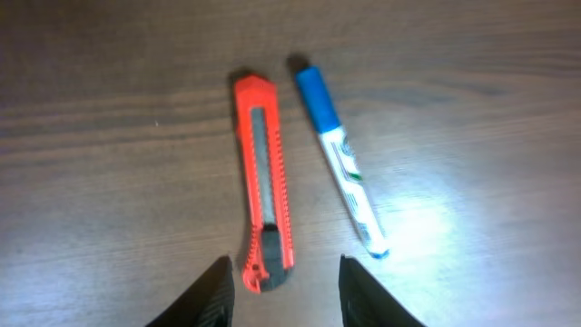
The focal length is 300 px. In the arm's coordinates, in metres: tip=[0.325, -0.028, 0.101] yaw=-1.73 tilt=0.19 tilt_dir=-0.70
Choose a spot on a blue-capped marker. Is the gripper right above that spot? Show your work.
Blue-capped marker: pixel (339, 154)
Going straight down, the gripper lands at: (273, 177)
Error right in the picture ≈ 0.041 m
Error up in the picture ≈ 0.016 m
Picture right, in the arm's axes = (cos(yaw), sin(yaw)) = (cos(-1.73), sin(-1.73)) = (-0.159, -0.987)
Picture up, in the arm's axes = (-sin(yaw), cos(yaw)) = (0.987, -0.159)
Move = error right · picture right + error up · picture up = 0.041 · (-0.159, -0.987) + 0.016 · (0.987, -0.159) = (0.009, -0.043) m
Goal = tip + move = (0.325, -0.028) + (0.009, -0.043) = (0.334, -0.071) m
Length of the move = √(0.009² + (-0.043)²) = 0.044 m
Lined up (within 0.02 m)? 0.044 ≥ 0.02, so no
